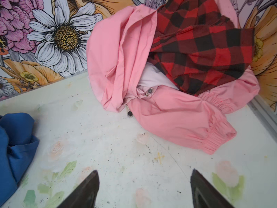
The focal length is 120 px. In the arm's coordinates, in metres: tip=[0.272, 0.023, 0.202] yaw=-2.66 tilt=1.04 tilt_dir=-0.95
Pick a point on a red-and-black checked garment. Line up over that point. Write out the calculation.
Red-and-black checked garment: at (202, 47)
Where the gripper would land: (164, 183)
Error right in the picture ≈ 0.123 m
Error up in the picture ≈ 0.248 m
Picture right, in the arm's axes = (cos(yaw), sin(yaw)) = (cos(-2.66), sin(-2.66)) = (-0.886, -0.463)
Picture up, in the arm's axes = (-sin(yaw), cos(yaw)) = (0.463, -0.886)
Move = error right · picture right + error up · picture up = 0.123 · (-0.886, -0.463) + 0.248 · (0.463, -0.886) = (0.006, -0.277) m
Goal = tip + move = (0.272, 0.023) + (0.006, -0.277) = (0.278, -0.254) m
Length of the move = √(0.006² + (-0.277)²) = 0.277 m
Lined up already (within 0.02 m)? 0.277 ≥ 0.02, so no
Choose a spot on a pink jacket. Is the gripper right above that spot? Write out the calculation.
Pink jacket: at (170, 122)
Where the gripper would land: (164, 183)
Error right in the picture ≈ 0.028 m
Error up in the picture ≈ 0.108 m
Picture right, in the arm's axes = (cos(yaw), sin(yaw)) = (cos(-2.66), sin(-2.66)) = (-0.886, -0.463)
Picture up, in the arm's axes = (-sin(yaw), cos(yaw)) = (0.463, -0.886)
Move = error right · picture right + error up · picture up = 0.028 · (-0.886, -0.463) + 0.108 · (0.463, -0.886) = (0.025, -0.109) m
Goal = tip + move = (0.272, 0.023) + (0.025, -0.109) = (0.297, -0.086) m
Length of the move = √(0.025² + (-0.109)²) = 0.112 m
Lined up (within 0.02 m)? 0.112 ≥ 0.02, so no
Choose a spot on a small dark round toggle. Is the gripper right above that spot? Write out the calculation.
Small dark round toggle: at (129, 113)
Where the gripper would land: (164, 183)
Error right in the picture ≈ -0.088 m
Error up in the picture ≈ 0.171 m
Picture right, in the arm's axes = (cos(yaw), sin(yaw)) = (cos(-2.66), sin(-2.66)) = (-0.886, -0.463)
Picture up, in the arm's axes = (-sin(yaw), cos(yaw)) = (0.463, -0.886)
Move = error right · picture right + error up · picture up = -0.088 · (-0.886, -0.463) + 0.171 · (0.463, -0.886) = (0.157, -0.111) m
Goal = tip + move = (0.272, 0.023) + (0.157, -0.111) = (0.429, -0.088) m
Length of the move = √(0.157² + (-0.111)²) = 0.192 m
Lined up (within 0.02 m)? 0.192 ≥ 0.02, so no
